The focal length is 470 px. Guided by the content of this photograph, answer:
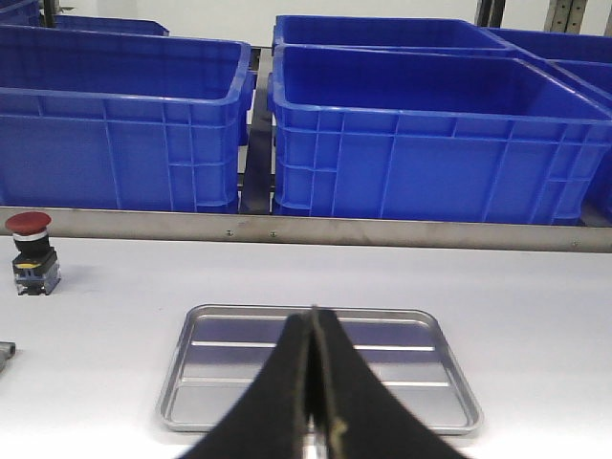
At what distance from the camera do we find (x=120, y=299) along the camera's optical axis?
47.4 cm

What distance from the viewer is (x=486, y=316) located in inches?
19.00

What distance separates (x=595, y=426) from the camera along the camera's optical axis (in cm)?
35.7

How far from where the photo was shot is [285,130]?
552 mm

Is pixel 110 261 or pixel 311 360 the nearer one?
pixel 311 360

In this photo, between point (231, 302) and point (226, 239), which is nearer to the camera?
point (231, 302)

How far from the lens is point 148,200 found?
59.2 cm

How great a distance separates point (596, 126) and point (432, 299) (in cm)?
28.0

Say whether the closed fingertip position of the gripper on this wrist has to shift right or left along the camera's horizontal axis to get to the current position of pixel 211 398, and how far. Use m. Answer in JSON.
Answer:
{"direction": "left", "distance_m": 0.072}

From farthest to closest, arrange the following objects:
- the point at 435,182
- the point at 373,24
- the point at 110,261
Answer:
1. the point at 373,24
2. the point at 435,182
3. the point at 110,261

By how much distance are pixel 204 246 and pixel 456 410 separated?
348mm

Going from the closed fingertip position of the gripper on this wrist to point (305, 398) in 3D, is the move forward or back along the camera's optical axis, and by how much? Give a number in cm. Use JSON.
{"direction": "back", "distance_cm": 3.6}

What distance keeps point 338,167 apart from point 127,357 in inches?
12.47

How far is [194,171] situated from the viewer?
1.876 feet

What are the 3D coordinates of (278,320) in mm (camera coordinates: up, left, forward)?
(-98, 23, 451)

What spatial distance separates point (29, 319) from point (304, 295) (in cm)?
26.1

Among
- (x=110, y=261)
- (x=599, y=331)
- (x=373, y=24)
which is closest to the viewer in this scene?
(x=599, y=331)

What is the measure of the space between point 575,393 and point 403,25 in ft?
3.007

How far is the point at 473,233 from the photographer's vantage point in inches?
24.35

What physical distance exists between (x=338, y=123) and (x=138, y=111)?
0.225 m

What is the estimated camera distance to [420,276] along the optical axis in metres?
0.548

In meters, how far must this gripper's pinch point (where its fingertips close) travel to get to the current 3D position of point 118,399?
0.297

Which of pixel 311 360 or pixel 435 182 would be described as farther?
pixel 435 182

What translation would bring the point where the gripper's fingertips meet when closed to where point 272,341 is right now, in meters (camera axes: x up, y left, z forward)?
(-0.078, 0.031, 0.305)

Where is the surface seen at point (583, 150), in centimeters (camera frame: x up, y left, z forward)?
(8.1, -33.4, 56.6)

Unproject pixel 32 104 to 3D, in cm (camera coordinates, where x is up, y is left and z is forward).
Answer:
(12.4, 29.5, 51.8)

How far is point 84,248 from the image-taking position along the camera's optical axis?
56.7 centimetres
